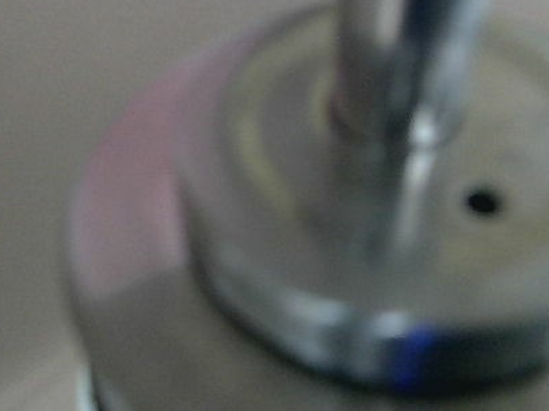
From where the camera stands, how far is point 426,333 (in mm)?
119

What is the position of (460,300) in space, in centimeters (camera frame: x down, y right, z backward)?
(1.8, 3.6, -12.3)

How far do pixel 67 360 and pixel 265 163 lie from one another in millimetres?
316

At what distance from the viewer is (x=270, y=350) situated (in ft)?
0.409

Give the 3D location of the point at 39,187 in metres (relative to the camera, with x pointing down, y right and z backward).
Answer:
(-0.008, -0.111, -0.295)

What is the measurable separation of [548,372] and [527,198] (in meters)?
0.038

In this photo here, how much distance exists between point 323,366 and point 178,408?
0.028 metres

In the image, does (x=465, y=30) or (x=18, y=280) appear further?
(x=18, y=280)

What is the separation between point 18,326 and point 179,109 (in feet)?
0.811

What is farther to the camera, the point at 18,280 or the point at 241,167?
the point at 18,280

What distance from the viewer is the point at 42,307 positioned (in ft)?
1.166

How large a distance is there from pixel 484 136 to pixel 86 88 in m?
0.186

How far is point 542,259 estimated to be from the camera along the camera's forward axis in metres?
0.131

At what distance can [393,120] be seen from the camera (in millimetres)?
138

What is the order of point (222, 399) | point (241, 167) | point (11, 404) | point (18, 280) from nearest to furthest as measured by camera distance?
point (222, 399) < point (241, 167) < point (18, 280) < point (11, 404)

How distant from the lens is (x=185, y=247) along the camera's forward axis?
0.457 ft

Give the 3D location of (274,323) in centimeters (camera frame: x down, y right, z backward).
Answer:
(2.3, 0.0, -12.4)

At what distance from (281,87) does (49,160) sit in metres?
0.171

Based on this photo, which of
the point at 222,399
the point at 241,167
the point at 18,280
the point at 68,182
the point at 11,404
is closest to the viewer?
the point at 222,399

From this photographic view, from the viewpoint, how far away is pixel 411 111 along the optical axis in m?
0.136

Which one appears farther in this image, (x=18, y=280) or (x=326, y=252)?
(x=18, y=280)

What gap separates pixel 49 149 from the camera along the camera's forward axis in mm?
284

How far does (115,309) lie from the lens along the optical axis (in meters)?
0.129
